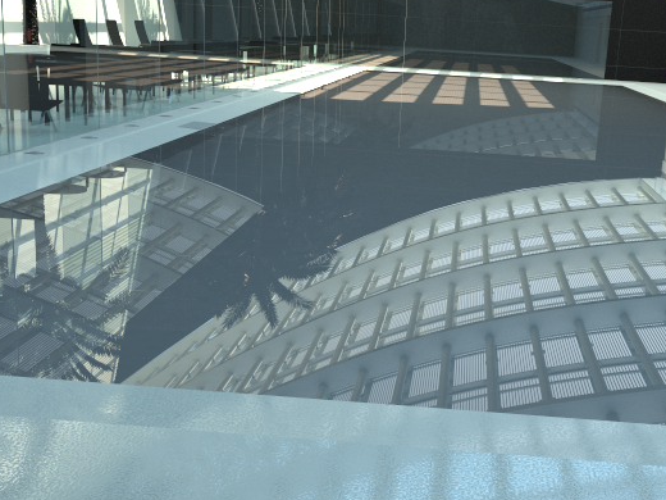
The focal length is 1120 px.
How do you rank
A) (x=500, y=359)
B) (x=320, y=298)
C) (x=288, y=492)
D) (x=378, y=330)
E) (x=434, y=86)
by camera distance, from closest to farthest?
(x=288, y=492)
(x=500, y=359)
(x=378, y=330)
(x=320, y=298)
(x=434, y=86)

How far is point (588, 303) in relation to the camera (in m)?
6.55

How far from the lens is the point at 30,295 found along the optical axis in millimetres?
6153

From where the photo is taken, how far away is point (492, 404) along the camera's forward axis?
4649 mm

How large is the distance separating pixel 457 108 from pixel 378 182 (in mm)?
11599

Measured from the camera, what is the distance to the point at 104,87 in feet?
47.8

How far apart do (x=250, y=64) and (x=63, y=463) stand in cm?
2068

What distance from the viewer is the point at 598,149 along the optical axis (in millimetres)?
15782

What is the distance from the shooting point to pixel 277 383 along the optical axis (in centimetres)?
481

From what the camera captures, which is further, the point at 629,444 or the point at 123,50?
the point at 123,50

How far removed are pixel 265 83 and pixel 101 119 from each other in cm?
1156

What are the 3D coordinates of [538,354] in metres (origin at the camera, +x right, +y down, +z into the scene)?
(1.01, 0.51, 5.43)

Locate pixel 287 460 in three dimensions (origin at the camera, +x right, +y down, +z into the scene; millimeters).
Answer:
(-158, 729, 3830)

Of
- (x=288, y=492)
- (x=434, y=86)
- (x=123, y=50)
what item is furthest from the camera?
(x=434, y=86)

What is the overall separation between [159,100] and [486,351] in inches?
489

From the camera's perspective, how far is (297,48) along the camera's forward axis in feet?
99.0

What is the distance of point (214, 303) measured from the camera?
616cm

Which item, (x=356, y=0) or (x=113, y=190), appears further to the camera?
(x=356, y=0)

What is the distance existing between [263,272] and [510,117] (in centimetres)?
1461

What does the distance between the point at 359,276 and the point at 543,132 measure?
11.6 m

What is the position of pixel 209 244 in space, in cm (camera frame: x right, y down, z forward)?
(-84, -3, 777)

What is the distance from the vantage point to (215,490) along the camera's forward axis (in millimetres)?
3562

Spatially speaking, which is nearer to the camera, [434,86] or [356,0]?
[434,86]
